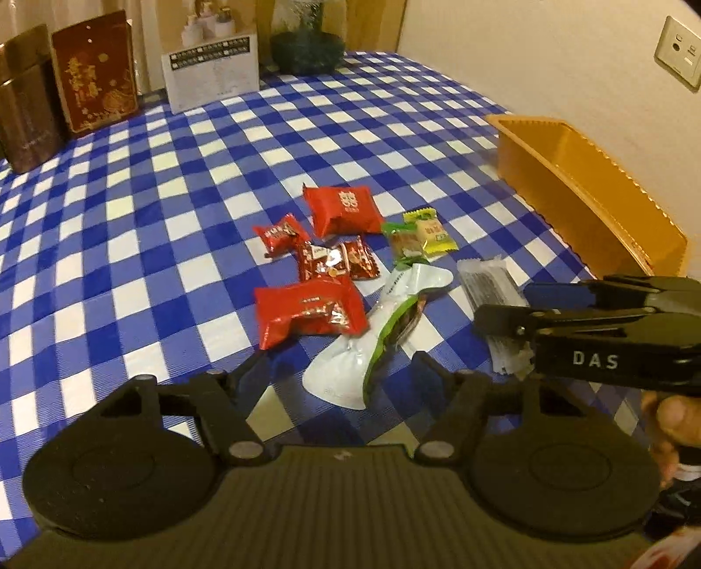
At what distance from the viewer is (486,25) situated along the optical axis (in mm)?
425

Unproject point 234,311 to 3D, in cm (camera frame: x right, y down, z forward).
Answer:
(-6.9, 2.3, 20.1)

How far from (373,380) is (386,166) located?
0.22 meters

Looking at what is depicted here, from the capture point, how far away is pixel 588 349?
4.03 inches

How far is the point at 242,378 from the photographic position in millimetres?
111

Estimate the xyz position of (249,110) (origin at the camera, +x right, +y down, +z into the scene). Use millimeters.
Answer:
(-117, -211, 369)

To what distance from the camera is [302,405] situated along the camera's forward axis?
6.68 inches

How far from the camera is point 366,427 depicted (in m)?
0.17

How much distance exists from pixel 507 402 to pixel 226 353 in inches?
6.09

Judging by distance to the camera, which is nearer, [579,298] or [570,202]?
[579,298]

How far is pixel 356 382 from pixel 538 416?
0.11m

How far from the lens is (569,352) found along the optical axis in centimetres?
11.0

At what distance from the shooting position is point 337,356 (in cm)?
17.5

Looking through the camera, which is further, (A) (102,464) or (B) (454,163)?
(B) (454,163)

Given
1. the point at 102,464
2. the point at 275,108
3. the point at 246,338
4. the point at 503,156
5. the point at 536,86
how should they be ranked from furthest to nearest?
the point at 536,86 → the point at 275,108 → the point at 503,156 → the point at 246,338 → the point at 102,464

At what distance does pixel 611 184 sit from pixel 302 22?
50.1cm

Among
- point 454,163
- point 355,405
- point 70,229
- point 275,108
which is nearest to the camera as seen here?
point 355,405

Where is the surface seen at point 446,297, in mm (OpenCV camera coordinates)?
(74, 15, 224)

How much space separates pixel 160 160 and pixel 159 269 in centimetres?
15.3

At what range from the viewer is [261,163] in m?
0.30

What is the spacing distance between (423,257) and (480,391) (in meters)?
0.16

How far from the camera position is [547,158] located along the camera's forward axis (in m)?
0.38
